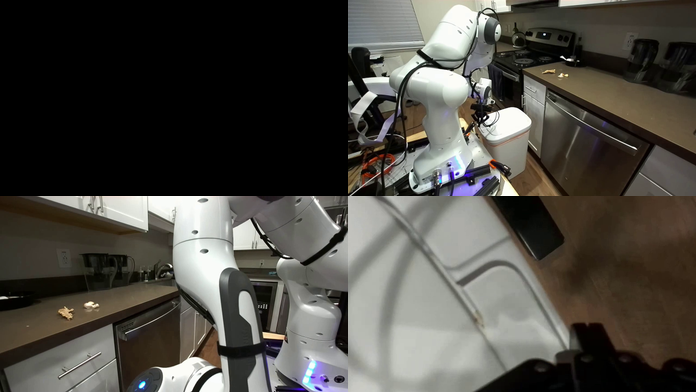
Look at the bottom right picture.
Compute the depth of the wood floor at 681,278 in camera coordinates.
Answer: 88.1 centimetres
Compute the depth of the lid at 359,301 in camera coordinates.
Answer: 16.2 centimetres
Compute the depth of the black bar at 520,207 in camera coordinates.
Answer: 71.7 centimetres
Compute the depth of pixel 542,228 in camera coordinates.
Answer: 72.5 centimetres
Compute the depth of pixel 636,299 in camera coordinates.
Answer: 86.4 centimetres
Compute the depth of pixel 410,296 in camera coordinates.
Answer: 16.7 centimetres
